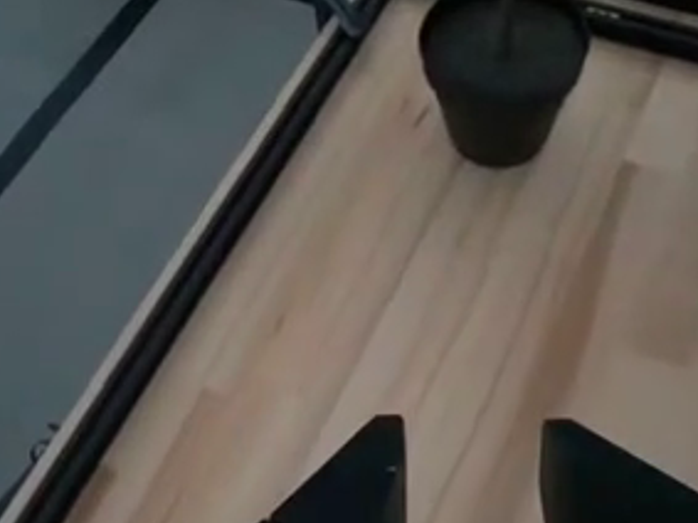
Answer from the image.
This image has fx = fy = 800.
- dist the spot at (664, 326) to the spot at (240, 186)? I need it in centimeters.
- 33.7 cm
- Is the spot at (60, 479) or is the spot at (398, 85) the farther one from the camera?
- the spot at (398, 85)
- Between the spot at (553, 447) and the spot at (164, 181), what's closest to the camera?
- the spot at (553, 447)
